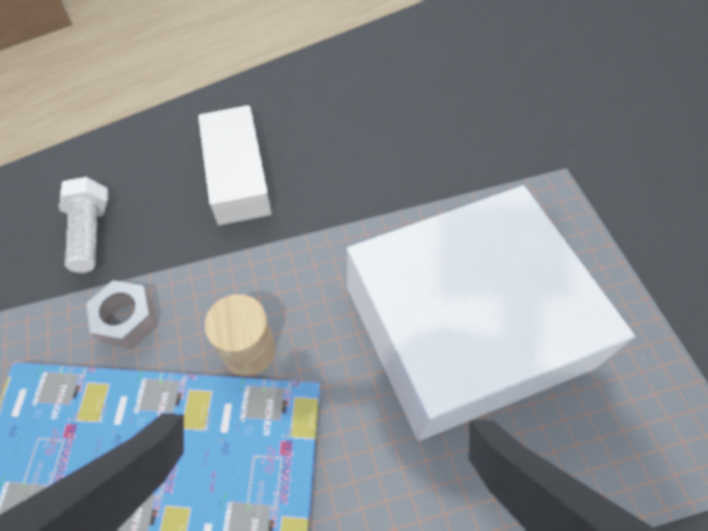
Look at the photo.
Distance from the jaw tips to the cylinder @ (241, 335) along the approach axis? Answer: approximately 13.8 centimeters
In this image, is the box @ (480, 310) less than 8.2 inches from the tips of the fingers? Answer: yes
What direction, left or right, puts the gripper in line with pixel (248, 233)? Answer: left
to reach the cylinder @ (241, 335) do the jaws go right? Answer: no
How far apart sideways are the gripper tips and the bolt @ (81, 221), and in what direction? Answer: left by 18.0 centimeters
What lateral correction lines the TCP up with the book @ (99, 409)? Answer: left by 14.1 centimeters
